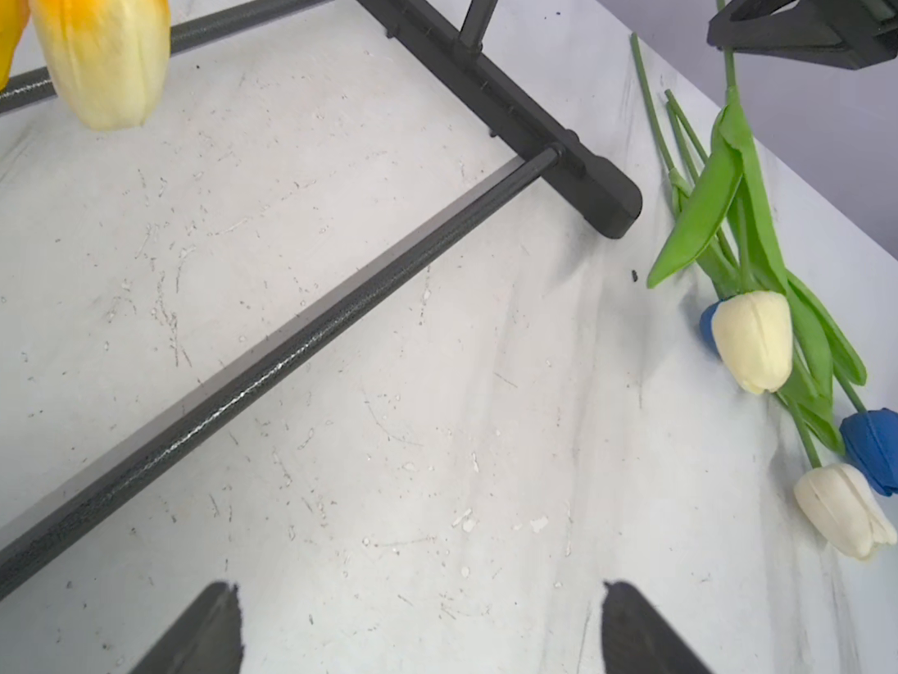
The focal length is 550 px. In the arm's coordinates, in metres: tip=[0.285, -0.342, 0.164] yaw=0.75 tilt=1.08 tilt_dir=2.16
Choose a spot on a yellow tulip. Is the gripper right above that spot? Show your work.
Yellow tulip: pixel (88, 29)
Where the gripper would land: (322, 660)
Gap right in the picture ≈ -0.095 m
Gap up in the picture ≈ 0.132 m
Picture right, in the arm's axes = (cos(yaw), sin(yaw)) = (cos(0.75), sin(0.75)) = (0.732, 0.682)
Picture up, in the arm's axes = (-sin(yaw), cos(yaw)) = (-0.682, 0.732)
Move = gap right × picture right + gap up × picture up = -0.095 × (0.732, 0.682) + 0.132 × (-0.682, 0.732) = (-0.160, 0.032) m
Target = tip + move = (0.285, -0.342) + (-0.160, 0.032) = (0.125, -0.310) m
Length of the move = √((-0.160)² + 0.032²) = 0.163 m
Lined up (within 0.02 m)? 0.163 ≥ 0.02, so no
